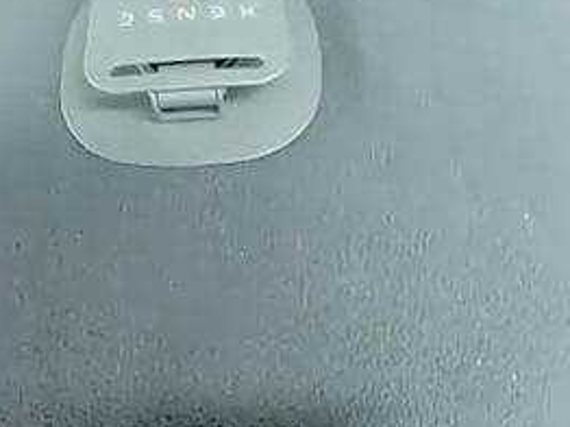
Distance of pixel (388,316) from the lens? 12.6 centimetres
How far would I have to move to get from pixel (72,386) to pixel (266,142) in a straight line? 8.9 centimetres
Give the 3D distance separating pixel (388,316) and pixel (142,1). 11.6 centimetres
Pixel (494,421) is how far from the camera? 12.1 centimetres
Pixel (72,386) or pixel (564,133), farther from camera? pixel (564,133)
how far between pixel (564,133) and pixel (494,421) 10.8 centimetres
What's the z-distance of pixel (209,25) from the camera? 12.2 centimetres
